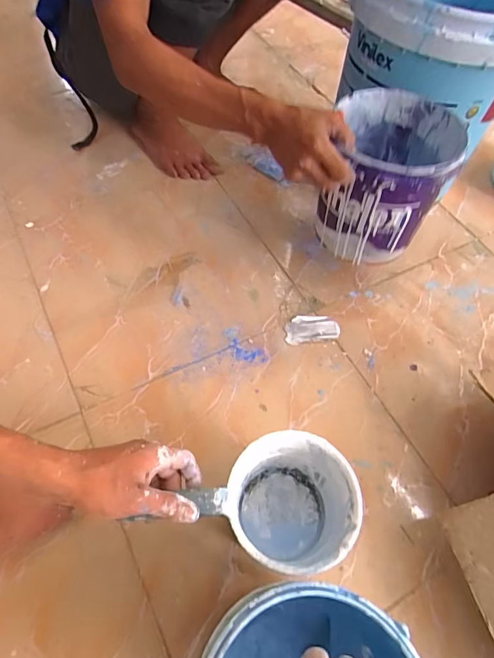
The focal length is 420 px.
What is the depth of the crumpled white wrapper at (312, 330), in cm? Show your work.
Edges: (285, 337), (340, 329)
Physical size ≈ 9.3 cm
Apparent size = √((340 - 285)² + (337 - 329)²) = 56 px
Distance from the camera = focal length · physical size / apparent size = 420 · 9.3 / 56 = 69.8 cm
